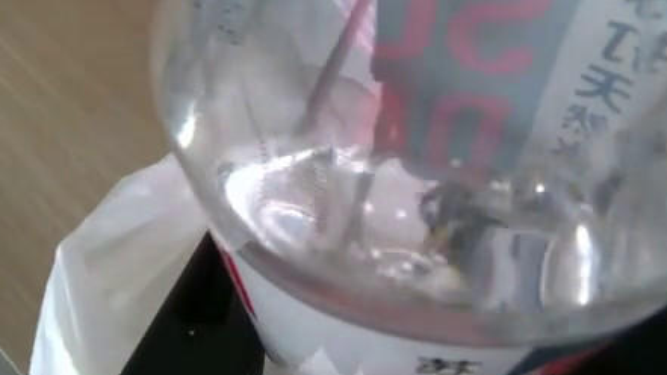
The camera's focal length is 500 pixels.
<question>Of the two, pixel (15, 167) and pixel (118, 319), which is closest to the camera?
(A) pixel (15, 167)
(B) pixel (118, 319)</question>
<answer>B</answer>
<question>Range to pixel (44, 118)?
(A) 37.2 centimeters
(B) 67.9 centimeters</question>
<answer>A</answer>
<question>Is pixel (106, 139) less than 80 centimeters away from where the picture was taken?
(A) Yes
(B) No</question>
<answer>A</answer>
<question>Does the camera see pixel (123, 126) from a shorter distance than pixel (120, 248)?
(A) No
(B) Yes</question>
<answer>A</answer>
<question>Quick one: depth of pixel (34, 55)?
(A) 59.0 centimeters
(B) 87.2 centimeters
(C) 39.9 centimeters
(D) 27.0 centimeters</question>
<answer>C</answer>
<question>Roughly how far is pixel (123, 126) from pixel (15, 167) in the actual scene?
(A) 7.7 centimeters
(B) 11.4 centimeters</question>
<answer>A</answer>
